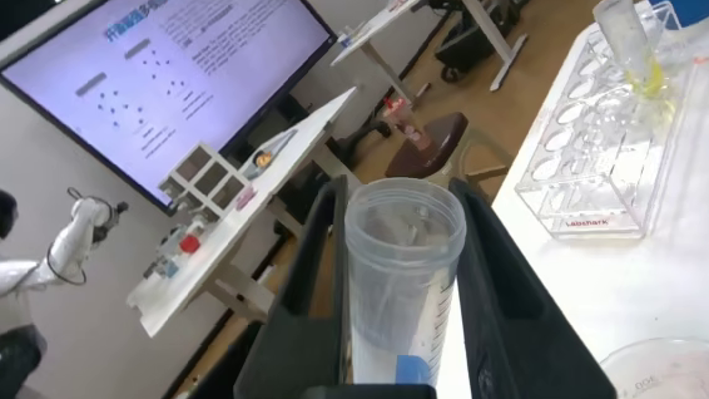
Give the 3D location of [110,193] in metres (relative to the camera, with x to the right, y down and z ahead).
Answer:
(-1.598, -0.036, 2.668)

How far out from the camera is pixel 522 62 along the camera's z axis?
243.8 cm

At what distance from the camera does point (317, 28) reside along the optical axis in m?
3.241

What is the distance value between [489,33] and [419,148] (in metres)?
1.481

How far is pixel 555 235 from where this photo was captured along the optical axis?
37.2 cm

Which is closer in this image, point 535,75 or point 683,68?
point 683,68

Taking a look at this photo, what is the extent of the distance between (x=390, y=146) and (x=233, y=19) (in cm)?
143.9

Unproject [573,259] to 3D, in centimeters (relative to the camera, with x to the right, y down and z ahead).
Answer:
(19.1, 5.2, 34.7)

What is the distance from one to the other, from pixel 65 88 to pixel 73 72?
0.111m

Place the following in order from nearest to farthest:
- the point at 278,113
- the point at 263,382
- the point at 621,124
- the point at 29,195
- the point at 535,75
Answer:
the point at 263,382 < the point at 621,124 < the point at 535,75 < the point at 29,195 < the point at 278,113

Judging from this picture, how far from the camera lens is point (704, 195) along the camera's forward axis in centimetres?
30.2

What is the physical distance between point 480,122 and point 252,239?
6.406ft

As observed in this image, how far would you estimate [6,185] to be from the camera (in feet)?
7.822

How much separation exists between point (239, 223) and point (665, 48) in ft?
4.154

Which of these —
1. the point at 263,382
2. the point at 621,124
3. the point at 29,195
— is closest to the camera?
the point at 263,382

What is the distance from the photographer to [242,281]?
1452 mm

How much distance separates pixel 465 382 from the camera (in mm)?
337

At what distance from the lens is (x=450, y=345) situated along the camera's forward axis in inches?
14.89

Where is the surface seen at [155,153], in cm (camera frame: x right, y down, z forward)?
(-124.3, -28.5, 255.4)

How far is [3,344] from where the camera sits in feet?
4.507

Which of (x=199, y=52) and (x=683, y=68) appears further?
(x=199, y=52)

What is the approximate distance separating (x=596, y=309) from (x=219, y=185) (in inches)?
65.81

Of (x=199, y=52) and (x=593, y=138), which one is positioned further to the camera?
(x=199, y=52)
